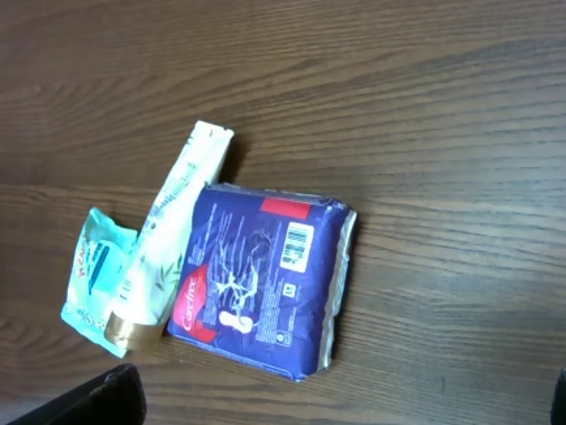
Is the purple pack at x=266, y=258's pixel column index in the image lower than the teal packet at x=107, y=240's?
no
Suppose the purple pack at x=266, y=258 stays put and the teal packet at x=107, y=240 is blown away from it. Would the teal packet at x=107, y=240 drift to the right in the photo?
no
